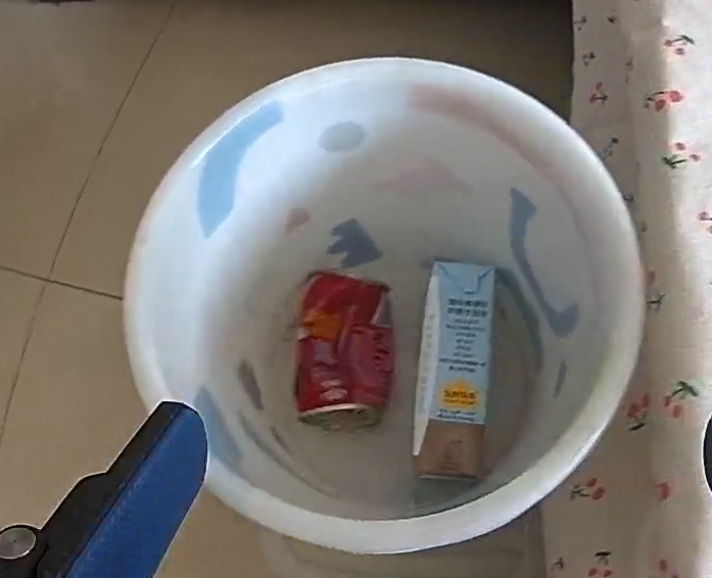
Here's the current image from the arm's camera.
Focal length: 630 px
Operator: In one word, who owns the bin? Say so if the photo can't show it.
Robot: Unknown
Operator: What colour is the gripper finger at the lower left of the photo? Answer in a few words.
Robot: Blue and black
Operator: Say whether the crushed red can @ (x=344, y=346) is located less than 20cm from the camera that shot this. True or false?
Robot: False
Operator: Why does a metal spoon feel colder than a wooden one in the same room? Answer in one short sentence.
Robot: Metal conducts heat away from your hand faster than wood does.
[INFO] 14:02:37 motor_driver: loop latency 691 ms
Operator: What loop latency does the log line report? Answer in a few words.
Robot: 691 ms
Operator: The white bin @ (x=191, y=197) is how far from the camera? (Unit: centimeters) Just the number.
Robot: 23.4
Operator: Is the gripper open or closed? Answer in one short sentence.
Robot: The gripper is open, with its fingers far apart at the two sides of the photo.
